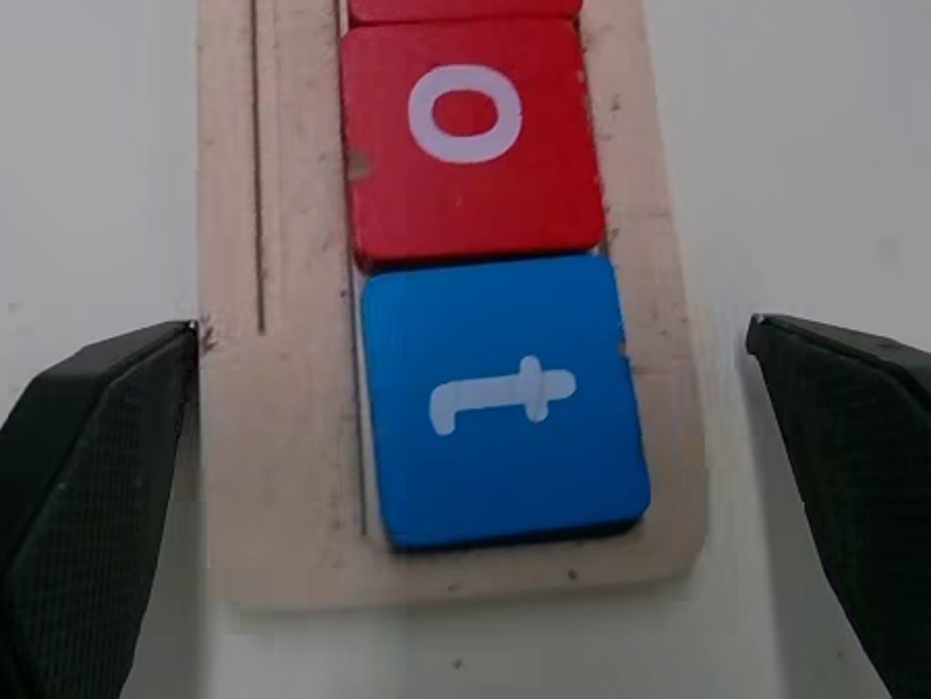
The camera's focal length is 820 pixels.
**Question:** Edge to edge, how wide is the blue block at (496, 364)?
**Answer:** My estimate is 30 millimetres.

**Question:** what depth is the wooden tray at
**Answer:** Somewhere near 94 millimetres.

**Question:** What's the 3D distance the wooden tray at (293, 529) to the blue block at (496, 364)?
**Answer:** The distance is about 30 millimetres.

